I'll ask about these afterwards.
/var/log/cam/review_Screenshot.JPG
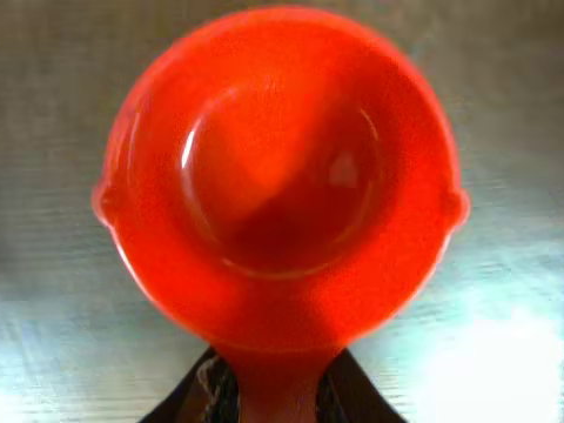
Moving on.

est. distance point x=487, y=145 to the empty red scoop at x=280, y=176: 5.2 cm
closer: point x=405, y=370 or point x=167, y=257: point x=167, y=257
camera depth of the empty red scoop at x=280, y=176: 8.4 cm
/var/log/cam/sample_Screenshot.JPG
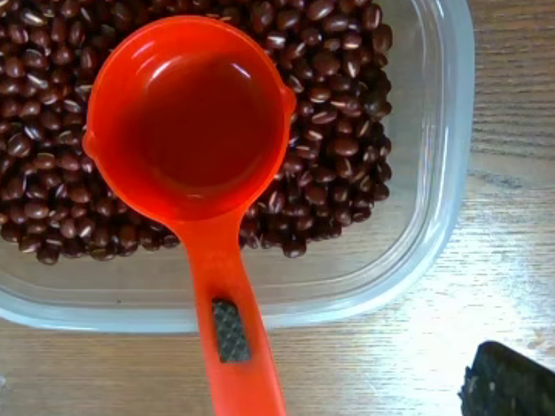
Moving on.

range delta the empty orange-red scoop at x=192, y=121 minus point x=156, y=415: -12.9 cm
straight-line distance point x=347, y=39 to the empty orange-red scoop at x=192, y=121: 5.1 cm
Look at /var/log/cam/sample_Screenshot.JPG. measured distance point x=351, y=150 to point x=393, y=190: 2.6 cm
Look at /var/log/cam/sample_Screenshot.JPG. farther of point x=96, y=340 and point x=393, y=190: point x=96, y=340
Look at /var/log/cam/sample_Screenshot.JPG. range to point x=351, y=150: 15.8 cm
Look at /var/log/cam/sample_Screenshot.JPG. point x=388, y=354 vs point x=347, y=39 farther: point x=388, y=354
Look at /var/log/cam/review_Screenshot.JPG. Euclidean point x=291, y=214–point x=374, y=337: 4.2 cm
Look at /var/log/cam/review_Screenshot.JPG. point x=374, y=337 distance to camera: 10.1 cm
